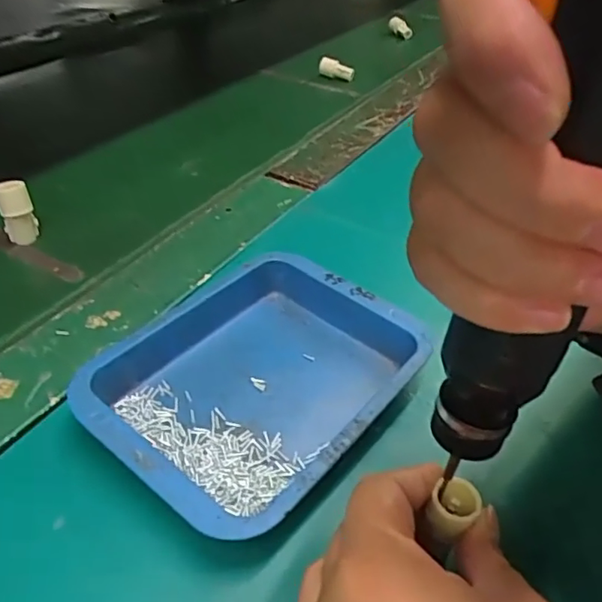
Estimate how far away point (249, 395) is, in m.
0.27
